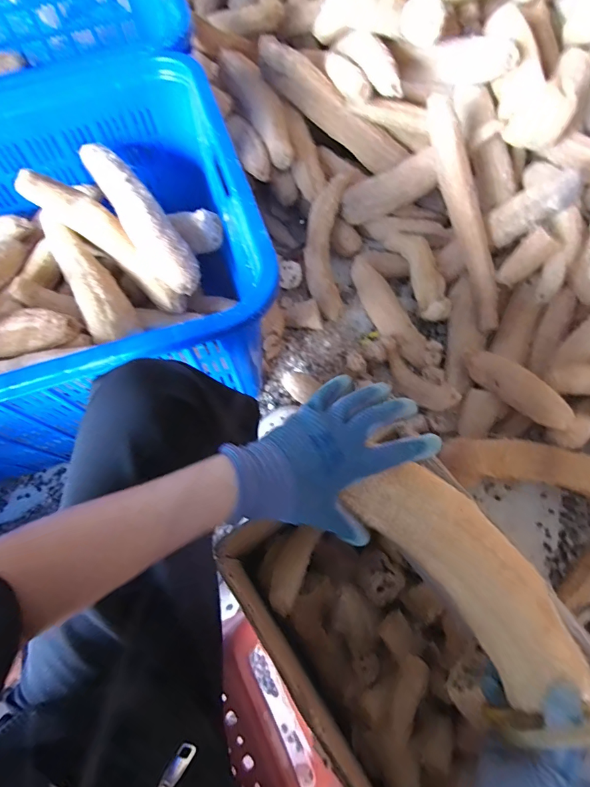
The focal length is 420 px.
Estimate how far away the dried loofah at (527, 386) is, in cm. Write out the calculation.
Edge pixels: (470, 354), (572, 424)
Actual span ≈ 21.3 cm
Apparent span = √((572 - 470)² + (424 - 354)²) = 124 px
Distance = focal length · actual span / apparent span = 420 · 21.3 / 124 = 72.1 cm
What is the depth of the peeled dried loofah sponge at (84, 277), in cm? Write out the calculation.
Edge pixels: (43, 210), (107, 342)
Actual span ≈ 26.2 cm
Apparent span = √((107 - 43)² + (342 - 210)²) = 147 px
Distance = focal length · actual span / apparent span = 420 · 26.2 / 147 = 74.9 cm
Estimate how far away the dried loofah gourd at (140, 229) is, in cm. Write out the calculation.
Edge pixels: (86, 144), (193, 294)
Actual span ≈ 31.7 cm
Apparent span = √((193 - 86)² + (294 - 144)²) = 184 px
Distance = focal length · actual span / apparent span = 420 · 31.7 / 184 = 72.4 cm
